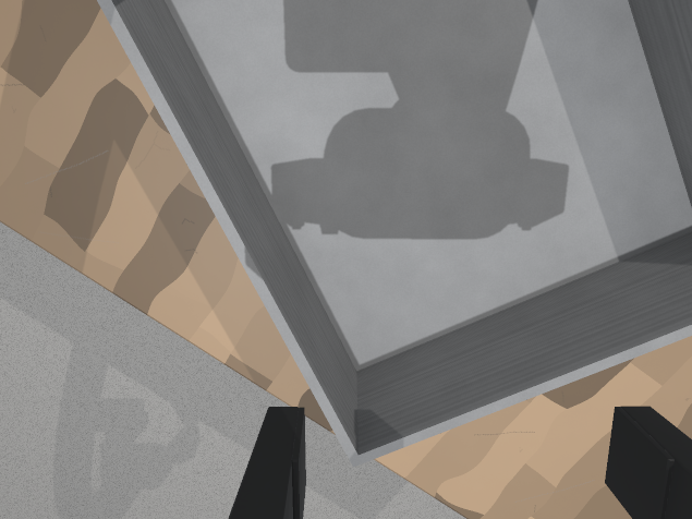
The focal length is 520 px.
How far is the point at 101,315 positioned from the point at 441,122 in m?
1.185

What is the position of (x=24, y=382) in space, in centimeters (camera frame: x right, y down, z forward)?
(-80.5, 30.6, 129.2)

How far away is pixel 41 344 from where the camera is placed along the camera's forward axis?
1.262 metres

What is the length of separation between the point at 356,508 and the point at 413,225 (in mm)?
1301

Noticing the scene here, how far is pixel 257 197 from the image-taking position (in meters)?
0.251

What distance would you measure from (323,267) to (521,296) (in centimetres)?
10.7

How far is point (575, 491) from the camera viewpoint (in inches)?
12.61

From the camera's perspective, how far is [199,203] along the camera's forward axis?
274 millimetres

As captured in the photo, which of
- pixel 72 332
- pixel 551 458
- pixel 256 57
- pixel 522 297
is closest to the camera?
pixel 256 57

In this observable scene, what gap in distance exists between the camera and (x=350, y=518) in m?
1.394

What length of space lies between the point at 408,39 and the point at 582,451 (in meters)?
0.252

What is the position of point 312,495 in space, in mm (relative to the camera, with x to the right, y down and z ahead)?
(-89, 620, 1375)

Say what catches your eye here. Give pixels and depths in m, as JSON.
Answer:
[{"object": "bin", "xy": [480, 182], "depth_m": 0.266}]

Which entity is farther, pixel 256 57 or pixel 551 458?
pixel 551 458

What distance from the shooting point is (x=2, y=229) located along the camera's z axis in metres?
1.183

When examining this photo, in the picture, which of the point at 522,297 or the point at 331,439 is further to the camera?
the point at 331,439

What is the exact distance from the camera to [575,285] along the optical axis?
274mm

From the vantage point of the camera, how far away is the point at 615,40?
247 millimetres
